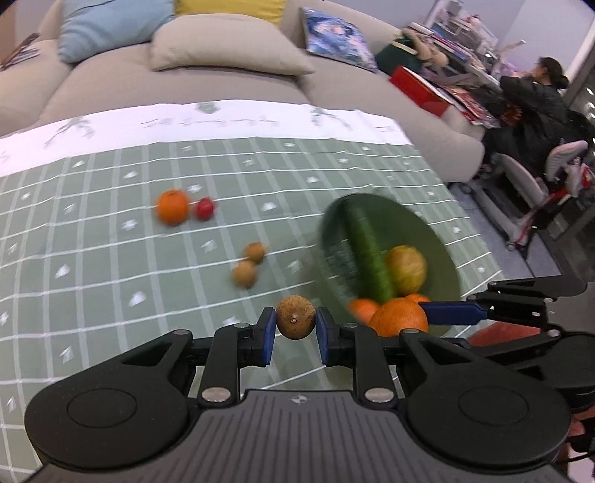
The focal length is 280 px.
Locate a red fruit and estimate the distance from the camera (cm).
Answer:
(205, 208), 32.9 cm

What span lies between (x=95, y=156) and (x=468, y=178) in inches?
60.54

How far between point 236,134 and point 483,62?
201.3cm

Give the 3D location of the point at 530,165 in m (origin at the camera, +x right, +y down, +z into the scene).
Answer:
(1.347, -0.483, 1.139)

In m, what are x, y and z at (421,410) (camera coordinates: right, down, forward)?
(0.028, 0.037, 0.051)

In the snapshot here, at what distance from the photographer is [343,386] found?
0.891ft

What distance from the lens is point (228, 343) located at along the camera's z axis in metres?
0.092

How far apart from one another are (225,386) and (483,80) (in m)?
1.660

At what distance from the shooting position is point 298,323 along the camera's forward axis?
0.484ft

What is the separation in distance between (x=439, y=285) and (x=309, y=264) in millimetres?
175

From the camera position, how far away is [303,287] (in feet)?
1.082

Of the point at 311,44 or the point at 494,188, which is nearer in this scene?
the point at 311,44

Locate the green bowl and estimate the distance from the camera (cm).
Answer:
(443, 256), 33.7 cm

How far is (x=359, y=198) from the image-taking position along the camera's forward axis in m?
0.334

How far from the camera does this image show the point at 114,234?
0.286 metres

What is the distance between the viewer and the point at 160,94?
49.0 cm

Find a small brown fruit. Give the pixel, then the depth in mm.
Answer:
(296, 321), 148 mm

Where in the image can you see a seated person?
[539,97]

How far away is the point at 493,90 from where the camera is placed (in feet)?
3.542

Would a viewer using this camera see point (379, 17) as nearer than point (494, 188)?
Yes

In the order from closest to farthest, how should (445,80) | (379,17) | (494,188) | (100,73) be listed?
1. (100,73)
2. (379,17)
3. (445,80)
4. (494,188)

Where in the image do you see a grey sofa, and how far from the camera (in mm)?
(186, 86), 529 mm
